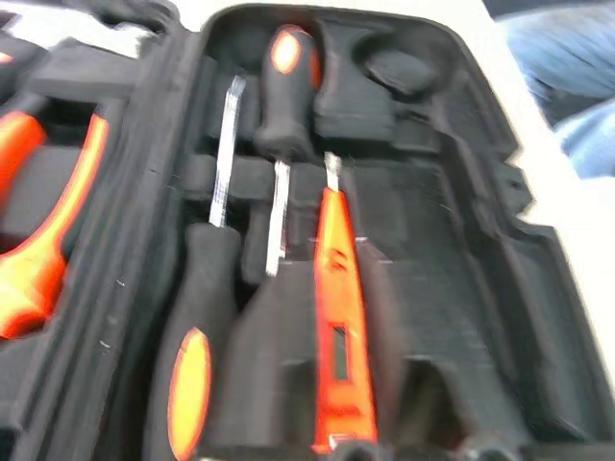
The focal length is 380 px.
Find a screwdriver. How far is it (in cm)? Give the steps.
Position in the image: (291, 71)
Opposite edges: (259, 149), (313, 152)
Size in pixels = √((313 − 259)² + (152 − 149)²) = 54 px
True size ≈ 2.3 cm
Distance from the camera = focal length × true size ÷ size in pixels = 380 × 2.3 ÷ 54 = 16.2 cm
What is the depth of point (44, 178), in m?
0.136
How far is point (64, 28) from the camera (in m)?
0.178
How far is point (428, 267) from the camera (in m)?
0.143
